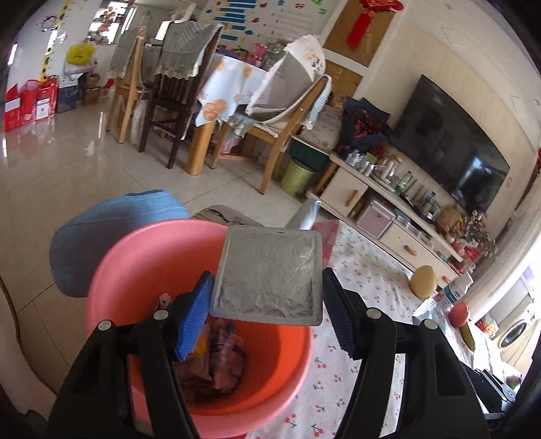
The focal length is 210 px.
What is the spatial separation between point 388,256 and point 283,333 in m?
0.435

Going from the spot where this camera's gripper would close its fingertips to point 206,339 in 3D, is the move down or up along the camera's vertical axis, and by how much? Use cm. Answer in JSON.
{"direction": "down", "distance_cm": 11.9}

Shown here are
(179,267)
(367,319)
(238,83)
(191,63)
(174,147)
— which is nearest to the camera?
(367,319)

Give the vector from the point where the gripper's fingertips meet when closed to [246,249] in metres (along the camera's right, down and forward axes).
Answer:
(-0.013, -0.017, -0.001)

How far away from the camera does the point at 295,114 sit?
111.1 centimetres

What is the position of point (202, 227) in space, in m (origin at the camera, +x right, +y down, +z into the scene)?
(-0.077, 0.008, 0.241)

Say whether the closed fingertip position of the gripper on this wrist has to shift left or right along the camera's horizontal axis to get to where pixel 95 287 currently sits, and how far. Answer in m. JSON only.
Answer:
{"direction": "left", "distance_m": 0.138}

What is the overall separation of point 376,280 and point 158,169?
1295 mm

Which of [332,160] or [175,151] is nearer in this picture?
[175,151]

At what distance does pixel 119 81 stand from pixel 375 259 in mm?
1943

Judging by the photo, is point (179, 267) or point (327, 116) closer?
point (179, 267)

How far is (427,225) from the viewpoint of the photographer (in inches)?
48.63

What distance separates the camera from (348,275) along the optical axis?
0.360 m

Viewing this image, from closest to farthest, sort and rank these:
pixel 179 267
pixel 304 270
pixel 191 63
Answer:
pixel 304 270
pixel 179 267
pixel 191 63

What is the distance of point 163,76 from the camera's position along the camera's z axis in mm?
932

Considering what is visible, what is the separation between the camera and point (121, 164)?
105.8 centimetres

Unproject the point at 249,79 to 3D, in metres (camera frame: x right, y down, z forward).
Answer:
(-0.099, -0.798, 0.970)

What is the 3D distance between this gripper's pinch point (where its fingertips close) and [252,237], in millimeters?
26

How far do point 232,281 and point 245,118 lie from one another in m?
1.271

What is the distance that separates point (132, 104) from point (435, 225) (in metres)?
2.572

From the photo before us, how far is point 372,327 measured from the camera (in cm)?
6.3

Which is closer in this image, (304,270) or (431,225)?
(304,270)

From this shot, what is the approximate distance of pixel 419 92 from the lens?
1.030 meters

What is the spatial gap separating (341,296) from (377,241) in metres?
1.525

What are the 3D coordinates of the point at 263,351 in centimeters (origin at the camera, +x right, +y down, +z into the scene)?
(-0.4, 15.9, 21.6)

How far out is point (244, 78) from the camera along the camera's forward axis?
952 millimetres

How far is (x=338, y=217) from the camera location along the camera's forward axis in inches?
56.90
